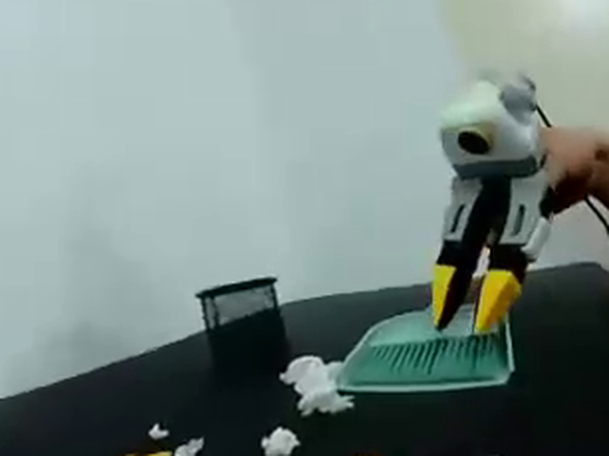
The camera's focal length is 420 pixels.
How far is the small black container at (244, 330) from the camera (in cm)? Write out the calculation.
True size ≈ 8.0 cm
Opposite edges: (209, 337), (281, 322)
Size in pixels = √((281 − 209)² + (337 − 322)²) = 74 px
Distance = focal length × true size ÷ size in pixels = 420 × 8.0 ÷ 74 = 45.4 cm
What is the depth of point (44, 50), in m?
0.598
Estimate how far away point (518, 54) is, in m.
0.586
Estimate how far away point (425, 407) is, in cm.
25.2
